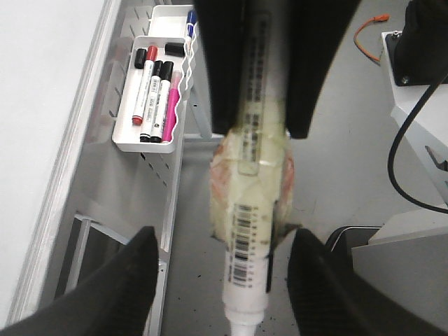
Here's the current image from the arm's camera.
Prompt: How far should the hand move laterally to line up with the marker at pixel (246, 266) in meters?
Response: Right by 0.006 m.

